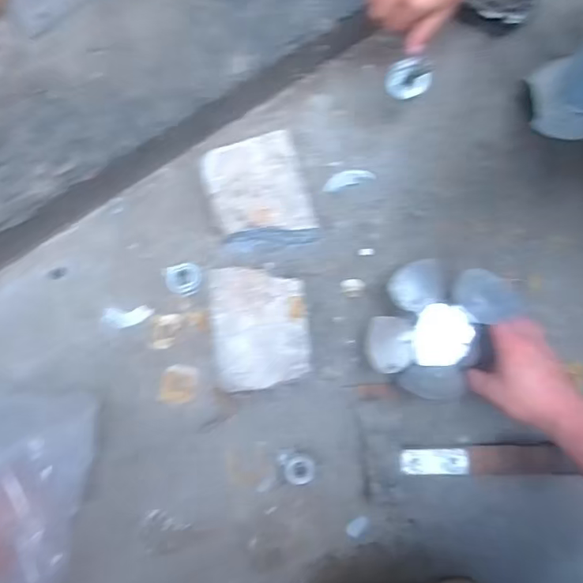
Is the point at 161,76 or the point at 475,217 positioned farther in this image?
the point at 475,217

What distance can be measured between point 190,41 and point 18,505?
0.489m

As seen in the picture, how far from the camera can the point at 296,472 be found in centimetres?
59.6

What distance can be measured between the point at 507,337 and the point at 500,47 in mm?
385

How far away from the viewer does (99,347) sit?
23.78 inches

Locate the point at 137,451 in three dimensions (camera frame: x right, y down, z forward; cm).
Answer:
(-17.8, 18.6, 58.9)

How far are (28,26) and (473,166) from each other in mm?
538

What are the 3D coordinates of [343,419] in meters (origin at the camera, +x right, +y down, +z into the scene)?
(0.061, 0.151, 0.602)

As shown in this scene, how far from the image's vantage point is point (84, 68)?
557 mm

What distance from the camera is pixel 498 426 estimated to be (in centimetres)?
60.0

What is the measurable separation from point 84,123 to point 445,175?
16.82 inches

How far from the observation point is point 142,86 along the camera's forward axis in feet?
1.828

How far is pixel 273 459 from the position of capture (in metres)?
0.597

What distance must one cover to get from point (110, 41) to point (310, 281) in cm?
35.1

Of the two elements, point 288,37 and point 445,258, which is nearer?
point 288,37

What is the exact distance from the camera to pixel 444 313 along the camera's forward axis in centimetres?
53.6

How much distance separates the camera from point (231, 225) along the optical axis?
1.871 ft

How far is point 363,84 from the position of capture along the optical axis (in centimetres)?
64.8

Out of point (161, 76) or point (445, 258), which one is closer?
point (161, 76)

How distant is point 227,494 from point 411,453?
0.220 metres

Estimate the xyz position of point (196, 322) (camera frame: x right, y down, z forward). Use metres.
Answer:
(-0.114, 0.037, 0.609)
